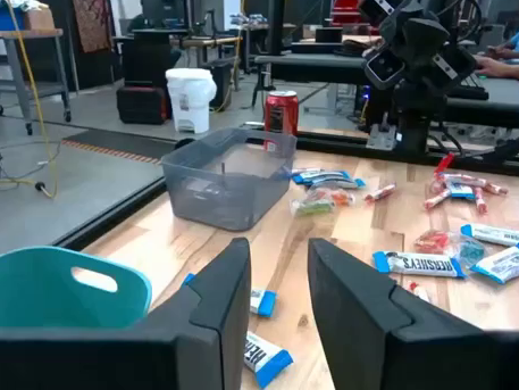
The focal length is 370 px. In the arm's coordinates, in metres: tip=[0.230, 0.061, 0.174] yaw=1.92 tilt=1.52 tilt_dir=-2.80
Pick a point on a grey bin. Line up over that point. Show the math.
Grey bin: pixel (206, 180)
Where the gripper would land: below the image
Offset right in the image ≈ -0.059 m
Offset up in the image ≈ 0.335 m
Image right, in the arm's axes = (cos(yaw), sin(yaw)) = (cos(1.92), sin(1.92)) = (-0.342, 0.940)
Image up, in the arm's axes = (-sin(yaw), cos(yaw)) = (-0.940, -0.342)
Move = offset right · image right + offset up · image up = -0.059 · (-0.342, 0.940) + 0.335 · (-0.940, -0.342) = (-0.295, -0.170) m
New position = tip + move = (0.230, 0.061) + (-0.295, -0.170) = (-0.065, -0.109) m
Length of the move = √((-0.295)² + (-0.170)²) = 0.340 m
Lined up before the move (within 0.02 m)? 0.340 ≥ 0.02, so no
